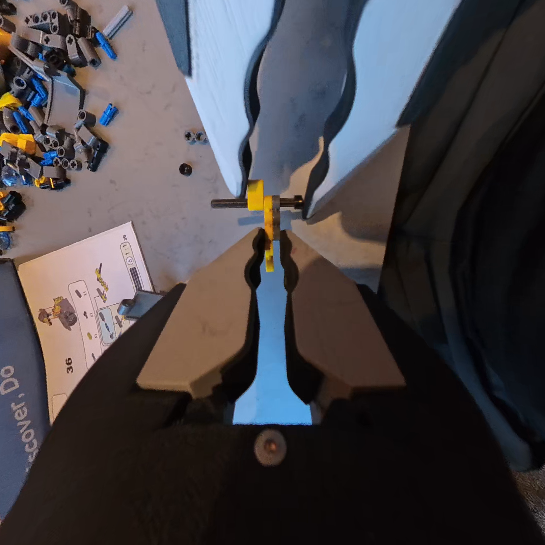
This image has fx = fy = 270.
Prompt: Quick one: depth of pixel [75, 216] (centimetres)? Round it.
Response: The depth is 21 centimetres.

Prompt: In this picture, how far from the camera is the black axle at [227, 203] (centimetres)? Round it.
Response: It's roughly 14 centimetres from the lens.

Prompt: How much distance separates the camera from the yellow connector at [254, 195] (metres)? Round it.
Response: Roughly 0.13 metres from the viewpoint.

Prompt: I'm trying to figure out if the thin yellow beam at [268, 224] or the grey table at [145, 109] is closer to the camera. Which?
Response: The thin yellow beam, it seems.

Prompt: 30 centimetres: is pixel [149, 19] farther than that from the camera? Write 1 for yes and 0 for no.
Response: 0

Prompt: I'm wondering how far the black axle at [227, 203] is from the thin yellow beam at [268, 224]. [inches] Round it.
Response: That's roughly 1 inch.

